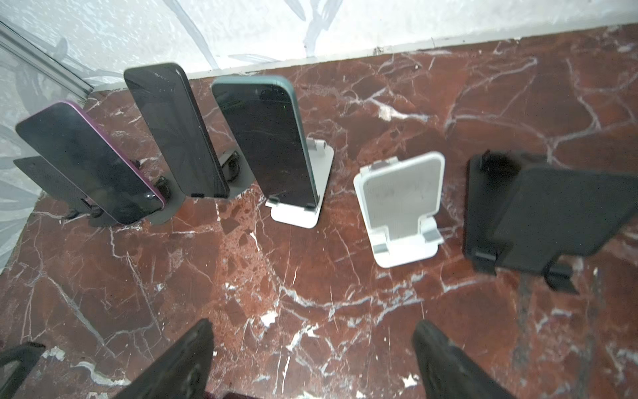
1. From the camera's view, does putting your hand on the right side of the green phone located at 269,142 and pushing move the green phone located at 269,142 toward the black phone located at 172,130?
yes
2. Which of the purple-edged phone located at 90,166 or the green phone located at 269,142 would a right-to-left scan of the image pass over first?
the green phone
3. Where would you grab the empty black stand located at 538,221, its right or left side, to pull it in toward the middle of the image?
left
